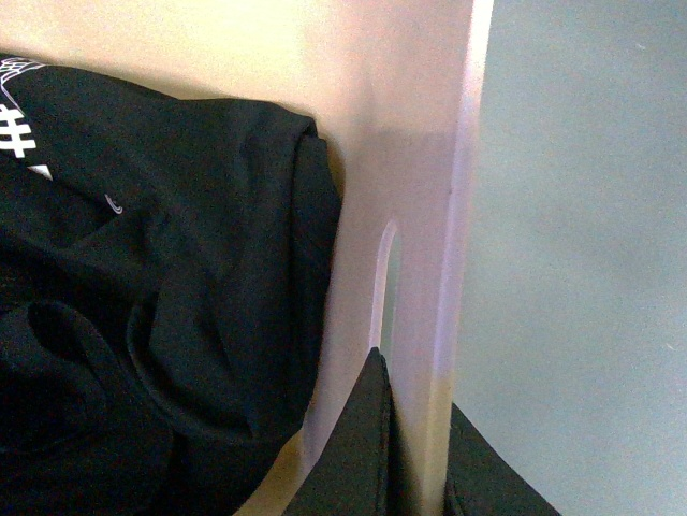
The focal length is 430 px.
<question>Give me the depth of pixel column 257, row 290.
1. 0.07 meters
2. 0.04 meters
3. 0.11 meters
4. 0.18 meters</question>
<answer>4</answer>
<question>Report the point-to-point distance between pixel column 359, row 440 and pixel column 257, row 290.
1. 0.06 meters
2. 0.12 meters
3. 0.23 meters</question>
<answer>2</answer>
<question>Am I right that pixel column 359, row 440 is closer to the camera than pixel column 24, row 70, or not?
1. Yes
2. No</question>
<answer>1</answer>
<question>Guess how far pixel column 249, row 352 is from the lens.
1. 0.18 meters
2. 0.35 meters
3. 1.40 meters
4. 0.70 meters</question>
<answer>1</answer>
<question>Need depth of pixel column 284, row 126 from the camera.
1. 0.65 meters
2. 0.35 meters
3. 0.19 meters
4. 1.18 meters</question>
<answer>3</answer>
